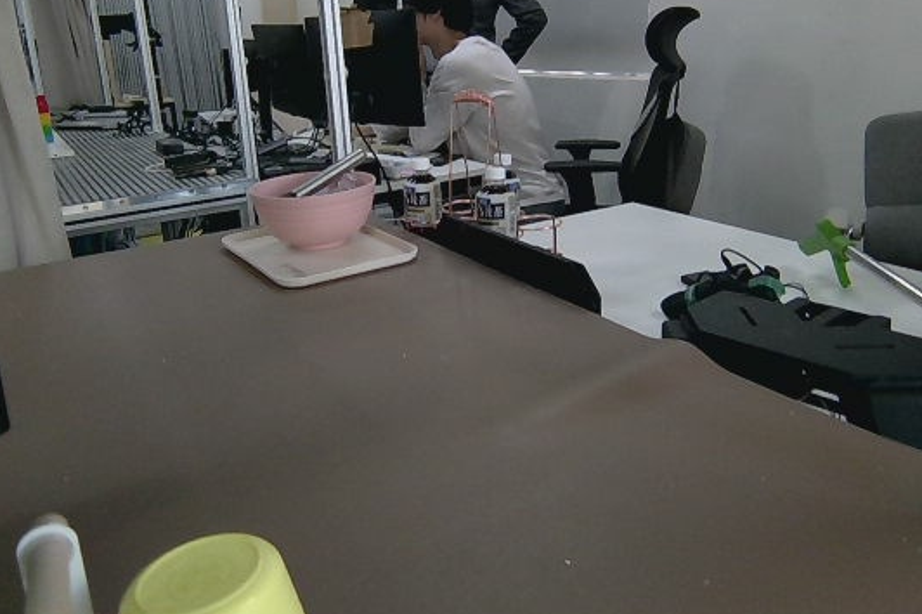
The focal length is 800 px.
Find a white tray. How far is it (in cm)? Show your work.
Pixel: (371, 250)
Edge pixels: (244, 259), (415, 254)
Span in the image = sqrt((415 - 244)^2 + (259 - 254)^2) = 171 px
True span ≈ 25.6 cm
Distance from the camera = focal length * true span / span in the image = 800 * 25.6 / 171 = 119.8 cm
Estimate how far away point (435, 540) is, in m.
0.55
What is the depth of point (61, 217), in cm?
171.6
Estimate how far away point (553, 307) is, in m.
0.96
